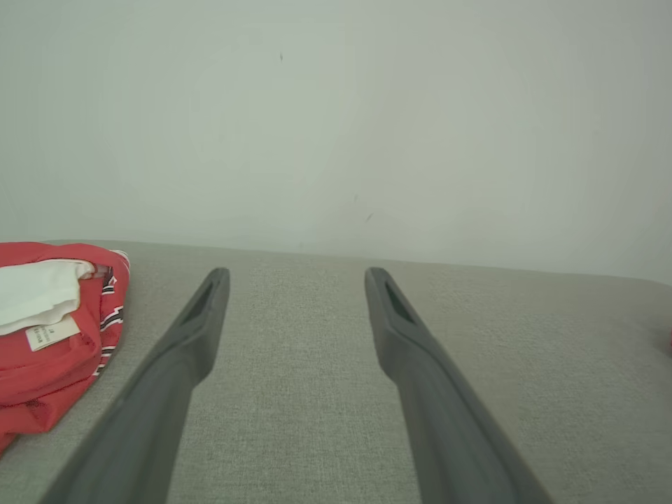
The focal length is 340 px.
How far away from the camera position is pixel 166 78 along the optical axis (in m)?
0.47

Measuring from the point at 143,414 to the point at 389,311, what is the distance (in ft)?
0.19

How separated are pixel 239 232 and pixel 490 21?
51.1 cm

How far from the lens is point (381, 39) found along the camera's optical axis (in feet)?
1.65

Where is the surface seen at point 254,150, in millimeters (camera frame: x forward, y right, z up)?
(540, -131, 164)

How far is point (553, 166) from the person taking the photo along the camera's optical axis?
64.9cm

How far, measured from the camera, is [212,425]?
217 mm

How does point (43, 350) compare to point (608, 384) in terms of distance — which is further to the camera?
point (608, 384)

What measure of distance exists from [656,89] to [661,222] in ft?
0.92

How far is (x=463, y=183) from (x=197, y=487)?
0.60 metres

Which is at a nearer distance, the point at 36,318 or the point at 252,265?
the point at 36,318

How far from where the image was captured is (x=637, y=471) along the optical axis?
0.825 feet

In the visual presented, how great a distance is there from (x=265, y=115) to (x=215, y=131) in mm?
83

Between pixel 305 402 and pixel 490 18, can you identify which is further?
pixel 490 18

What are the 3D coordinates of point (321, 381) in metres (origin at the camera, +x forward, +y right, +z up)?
(0.263, -0.011, -0.097)

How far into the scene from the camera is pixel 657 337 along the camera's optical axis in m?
0.42

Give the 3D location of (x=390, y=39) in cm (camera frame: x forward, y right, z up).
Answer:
(50.4, 8.1, 31.3)

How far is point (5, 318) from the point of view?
8.33 inches

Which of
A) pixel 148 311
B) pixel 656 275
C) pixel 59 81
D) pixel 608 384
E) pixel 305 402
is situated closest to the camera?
pixel 305 402

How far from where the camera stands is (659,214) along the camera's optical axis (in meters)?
0.74

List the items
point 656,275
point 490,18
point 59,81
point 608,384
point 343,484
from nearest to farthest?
point 343,484 → point 608,384 → point 59,81 → point 490,18 → point 656,275

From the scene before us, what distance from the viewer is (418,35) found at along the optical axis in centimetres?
50.9

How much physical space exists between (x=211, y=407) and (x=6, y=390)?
123mm
